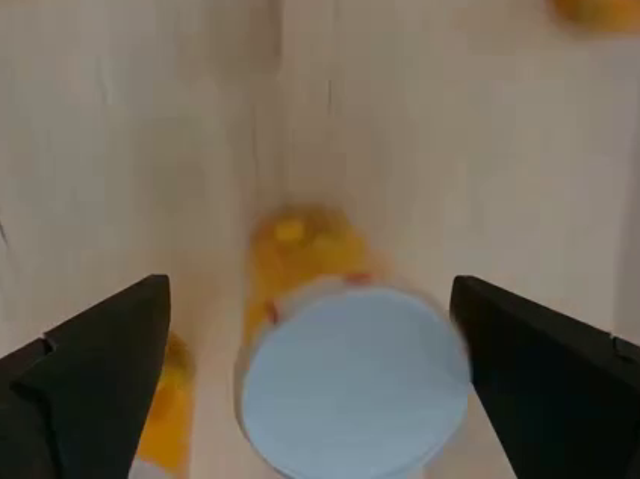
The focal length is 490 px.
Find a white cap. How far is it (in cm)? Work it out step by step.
Pixel: (356, 378)
Opposite edges: (242, 383), (468, 383)
Span in the image = 468 − 242 = 226 px
True span ≈ 4.4 cm
Depth = focal length × true span ÷ span in the image = 490 × 4.4 ÷ 226 = 9.5 cm
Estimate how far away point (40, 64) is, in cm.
13.3
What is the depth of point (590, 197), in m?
0.157
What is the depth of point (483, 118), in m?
0.147
